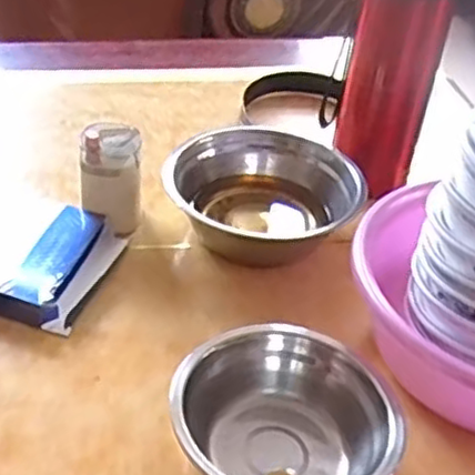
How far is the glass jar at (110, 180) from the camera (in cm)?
65.6
